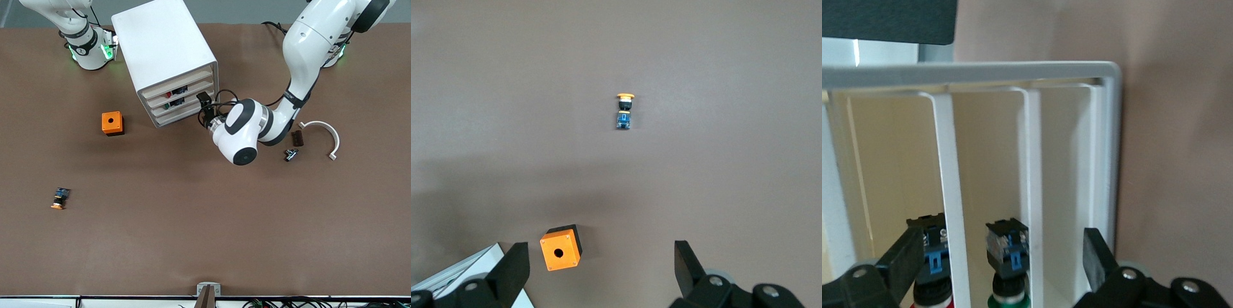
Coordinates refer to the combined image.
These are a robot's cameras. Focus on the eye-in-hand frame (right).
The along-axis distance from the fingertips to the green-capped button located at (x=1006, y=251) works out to 7 centimeters.
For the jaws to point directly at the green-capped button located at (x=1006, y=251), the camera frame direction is down.
